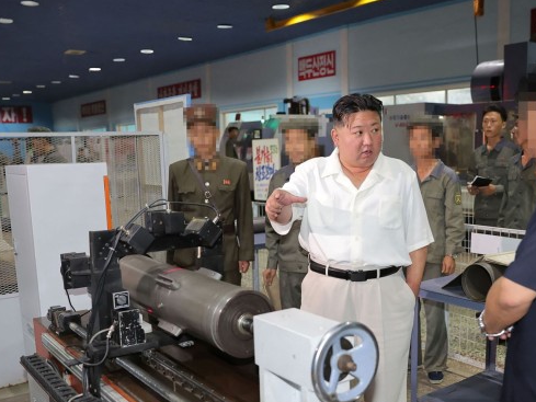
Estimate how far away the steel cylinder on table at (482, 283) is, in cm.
258.0
